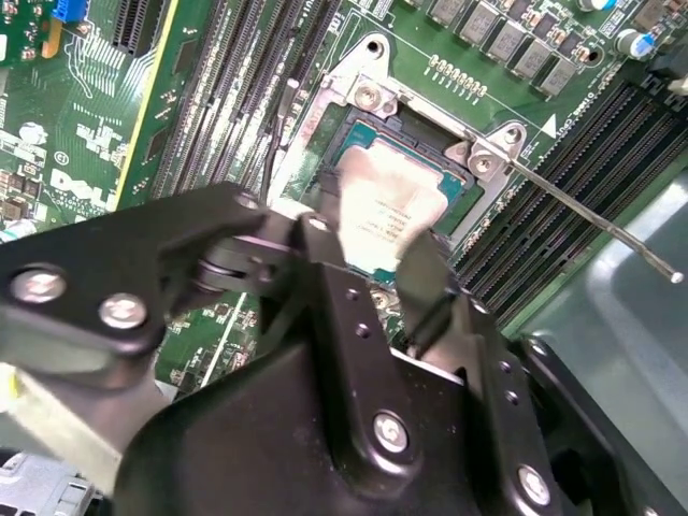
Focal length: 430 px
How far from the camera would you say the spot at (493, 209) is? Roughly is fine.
6 inches
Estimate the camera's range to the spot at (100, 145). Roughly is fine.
6 inches
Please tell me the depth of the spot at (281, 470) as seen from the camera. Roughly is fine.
2 inches
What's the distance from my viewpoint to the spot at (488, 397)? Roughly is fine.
3 inches
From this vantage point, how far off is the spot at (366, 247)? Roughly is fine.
6 inches
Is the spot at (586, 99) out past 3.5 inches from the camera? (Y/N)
Y
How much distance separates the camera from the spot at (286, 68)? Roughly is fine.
5 inches
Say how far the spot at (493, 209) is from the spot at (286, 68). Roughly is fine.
4 inches
